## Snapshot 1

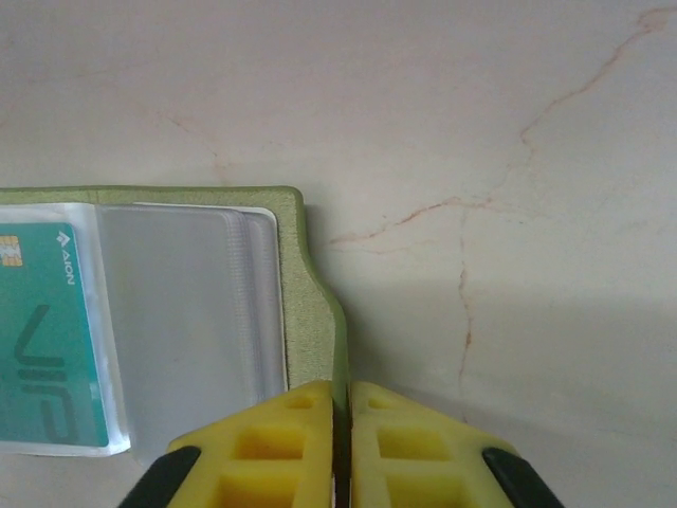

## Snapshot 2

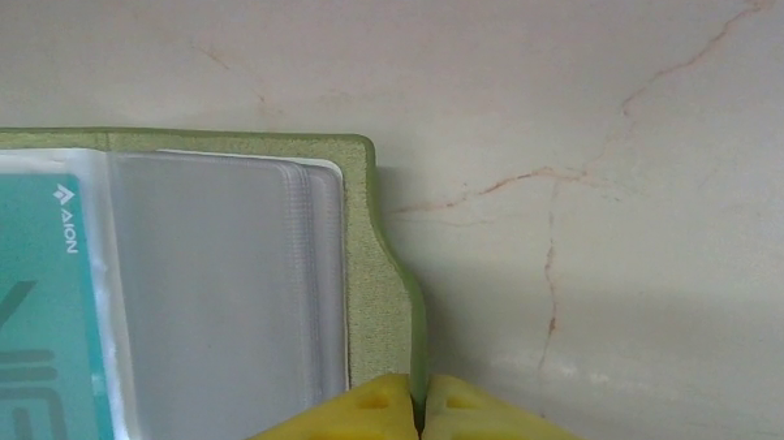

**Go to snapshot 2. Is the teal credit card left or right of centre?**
Left

